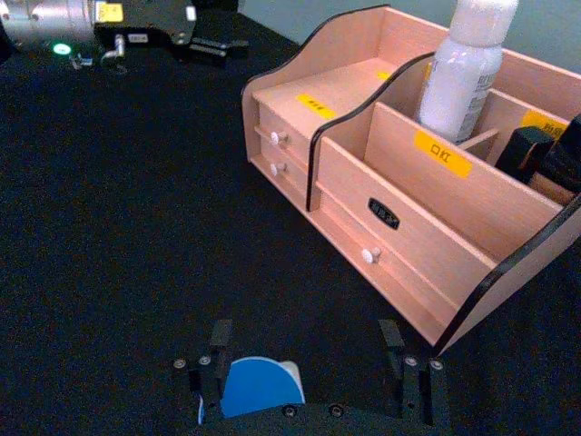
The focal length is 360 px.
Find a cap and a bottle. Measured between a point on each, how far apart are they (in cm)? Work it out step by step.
Cap: pixel (481, 22), depth ≈ 22.2 cm
Bottle: pixel (468, 58), depth ≈ 23.7 cm
Difference in the image plane ≈ 1.6 cm
Depth difference = 23.7 − 22.2 = 1.5 cm
Straight-line distance = √(difference in the image plane² + depth difference²) = √(1.6² + 1.5²) = 2.2 cm
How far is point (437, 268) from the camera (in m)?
0.236
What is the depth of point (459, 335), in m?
0.254
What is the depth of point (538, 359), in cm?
25.4
